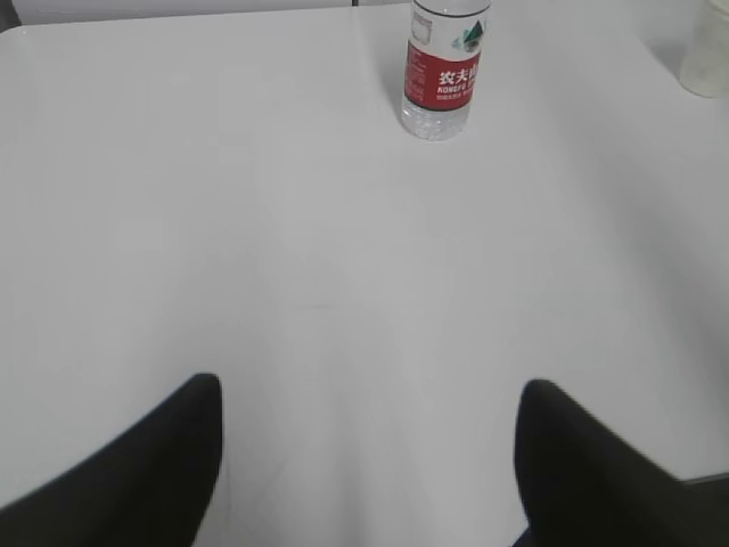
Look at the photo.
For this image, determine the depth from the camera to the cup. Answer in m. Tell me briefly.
About 0.524m.
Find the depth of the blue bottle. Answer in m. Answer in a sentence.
The camera can't see the blue bottle from here.
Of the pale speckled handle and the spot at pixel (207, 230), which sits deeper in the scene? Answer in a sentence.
I don't see the pale speckled handle anywhere in the frame.
